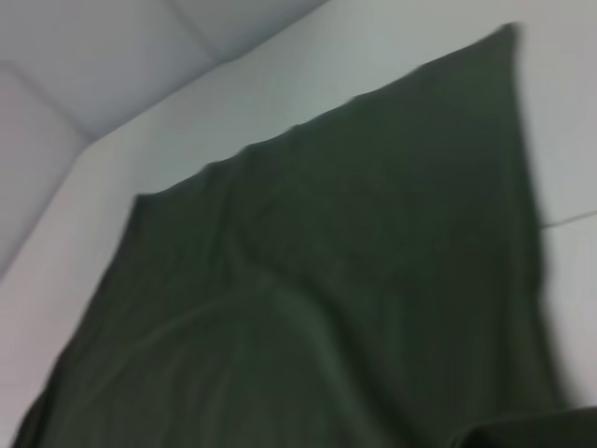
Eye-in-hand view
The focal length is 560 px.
How far is pixel x=101, y=252 from where the picture was taken, in mm? Tell me briefly.
About 773 millimetres.

which of pixel x=117, y=287 and the shirt near x=326, y=307 does the camera see from farther away
Answer in a sentence.
Pixel x=117, y=287 is further away.

Depth to pixel x=334, y=223, please. (in mm) Answer in a sentence.
It's about 486 millimetres away.

If you measured straight from pixel x=467, y=54 to the shirt near x=326, y=307 with a ruler, what would you get, in mm? Tell me briefly.
Straight line: 283 millimetres.

